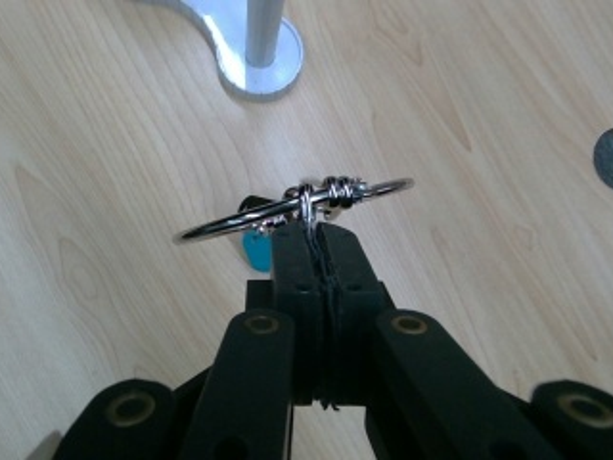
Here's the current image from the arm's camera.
distance camera the surface at (73, 209)
Round it. Don't use digits. Answer: Twenty-six centimetres.
What's the distance from my viewpoint to the surface at (265, 62)? Round it. Don't use digits. Answer: Twenty-seven centimetres.
Which one is deeper in the image, the surface at (23, 271) or the surface at (357, 338)? Answer: The surface at (23, 271).
Is the surface at (202, 307) in excess of 64 centimetres from the lens? (Y/N) Answer: N.
What is the true 3D distance from the surface at (169, 154) to the surface at (73, 209)? Round it. Don't use digits. Answer: Seven centimetres.
